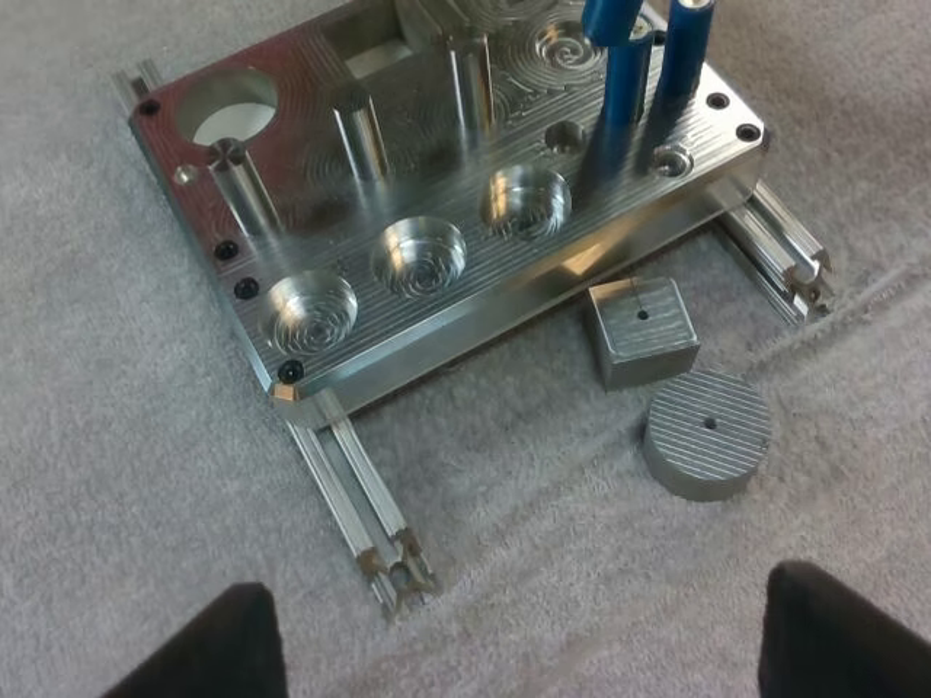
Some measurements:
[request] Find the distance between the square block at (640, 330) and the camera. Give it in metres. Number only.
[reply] 0.385
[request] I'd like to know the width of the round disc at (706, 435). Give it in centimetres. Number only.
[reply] 5.0
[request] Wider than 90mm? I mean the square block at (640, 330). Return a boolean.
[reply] False
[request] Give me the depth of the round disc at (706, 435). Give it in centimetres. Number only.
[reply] 36.2
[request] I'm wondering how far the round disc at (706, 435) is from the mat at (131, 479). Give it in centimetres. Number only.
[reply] 25.3
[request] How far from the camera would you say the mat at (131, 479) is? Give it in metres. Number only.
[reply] 0.401
